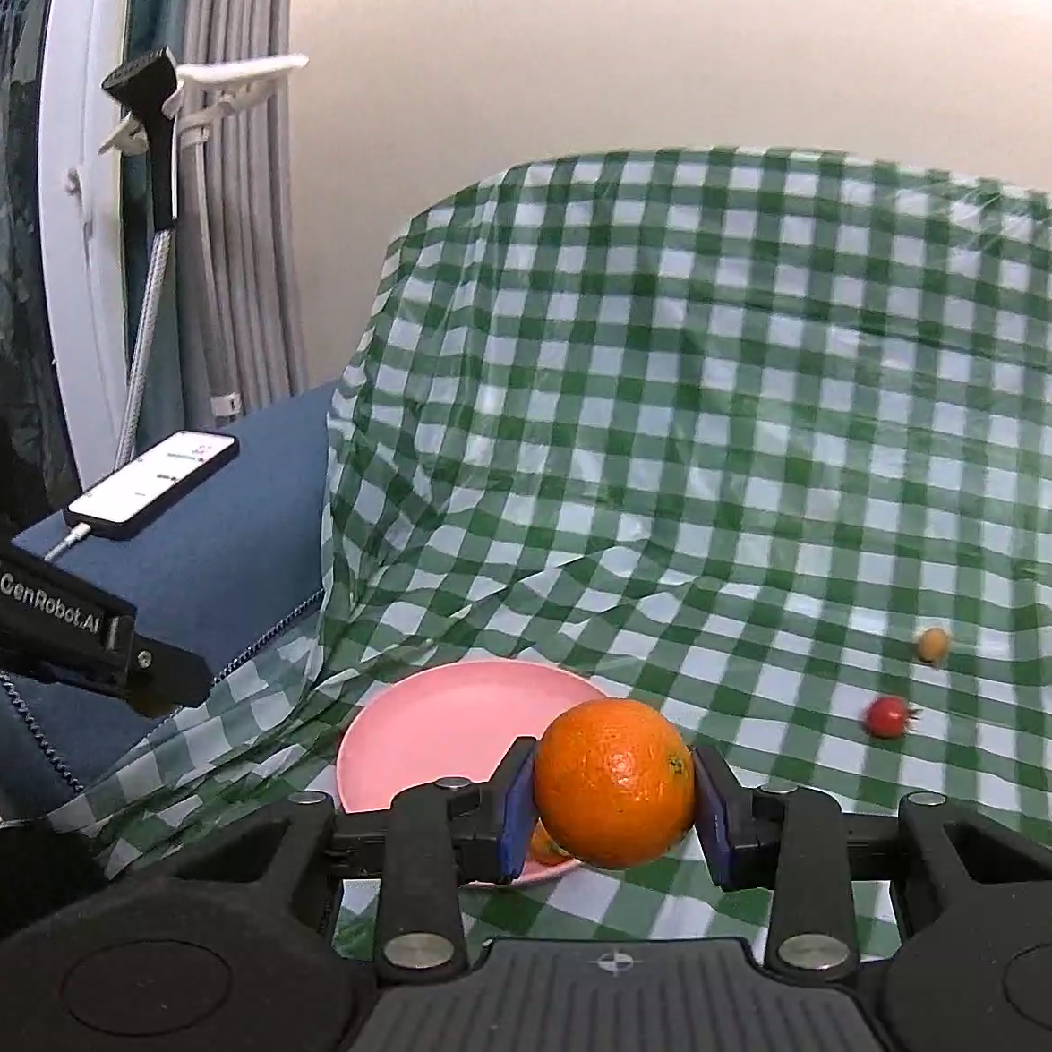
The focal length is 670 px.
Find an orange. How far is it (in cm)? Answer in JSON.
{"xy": [612, 765], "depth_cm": 12.1}
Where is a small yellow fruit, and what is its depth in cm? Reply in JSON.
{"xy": [930, 644], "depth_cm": 52.4}
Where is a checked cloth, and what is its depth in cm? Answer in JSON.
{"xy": [692, 430], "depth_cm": 66.7}
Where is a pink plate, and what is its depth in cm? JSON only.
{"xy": [448, 721], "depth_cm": 45.5}
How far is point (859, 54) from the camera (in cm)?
58.6
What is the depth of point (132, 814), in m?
0.326
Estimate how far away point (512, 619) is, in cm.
57.0
